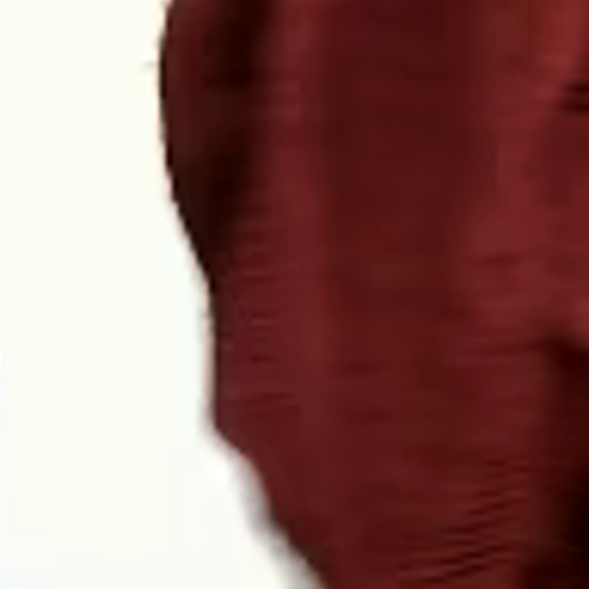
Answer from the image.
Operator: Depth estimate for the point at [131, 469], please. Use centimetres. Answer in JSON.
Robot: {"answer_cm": 30.7}
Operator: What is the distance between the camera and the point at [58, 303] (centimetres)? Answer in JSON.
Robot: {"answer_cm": 29.0}
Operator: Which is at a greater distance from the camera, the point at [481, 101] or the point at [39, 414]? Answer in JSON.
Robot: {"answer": "point at [39, 414]"}
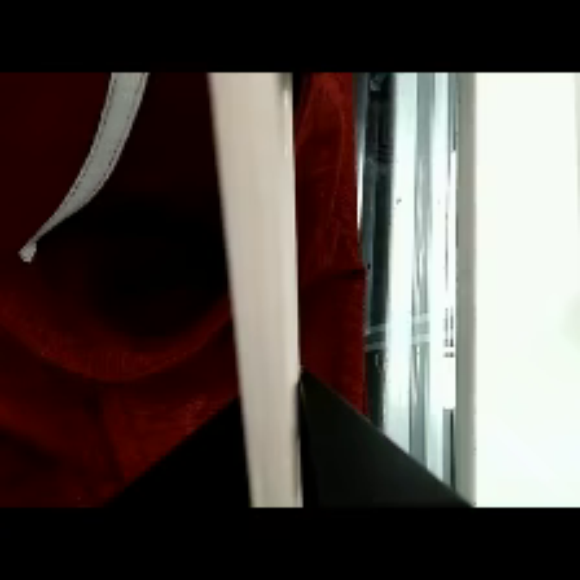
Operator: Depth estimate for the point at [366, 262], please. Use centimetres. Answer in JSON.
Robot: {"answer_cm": 29.3}
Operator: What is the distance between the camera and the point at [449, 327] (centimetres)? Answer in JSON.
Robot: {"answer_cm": 29.5}
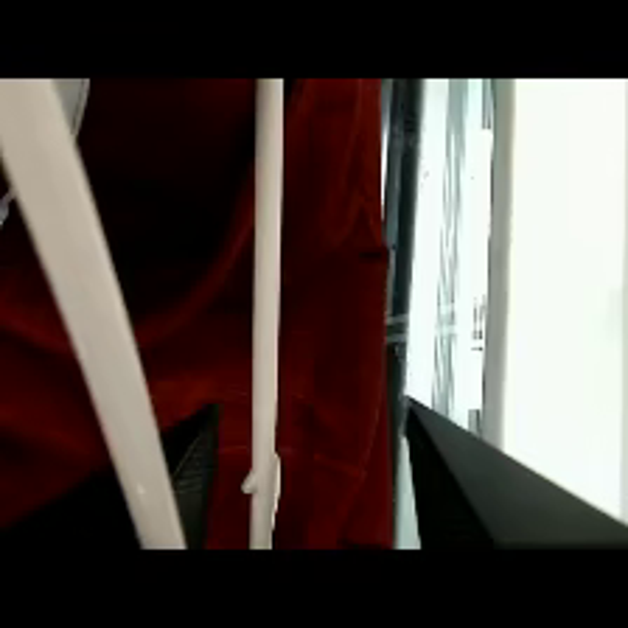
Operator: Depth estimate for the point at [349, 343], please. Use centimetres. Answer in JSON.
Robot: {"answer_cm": 24.7}
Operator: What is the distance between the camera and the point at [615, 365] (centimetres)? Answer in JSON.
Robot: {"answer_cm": 30.2}
